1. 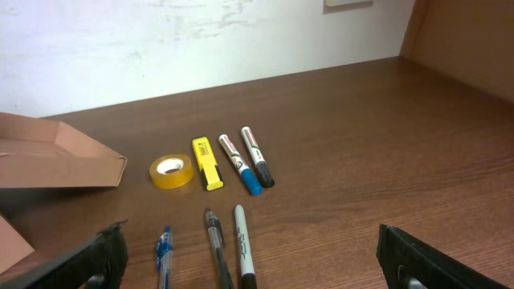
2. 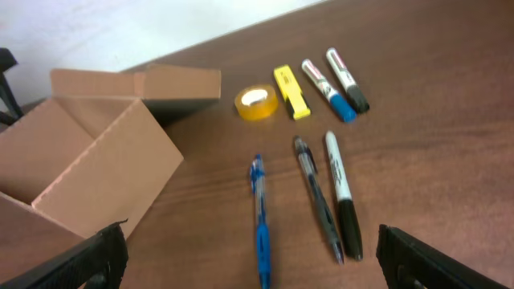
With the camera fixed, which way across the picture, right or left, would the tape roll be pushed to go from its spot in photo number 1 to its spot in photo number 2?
Right
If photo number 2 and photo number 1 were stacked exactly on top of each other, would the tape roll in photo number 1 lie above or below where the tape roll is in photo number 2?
Below
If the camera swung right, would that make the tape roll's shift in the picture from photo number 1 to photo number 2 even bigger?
No
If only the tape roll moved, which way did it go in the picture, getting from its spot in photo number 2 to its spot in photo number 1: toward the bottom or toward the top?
Toward the bottom
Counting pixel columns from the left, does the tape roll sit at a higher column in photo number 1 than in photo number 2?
No
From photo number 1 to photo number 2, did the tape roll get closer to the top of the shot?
Yes
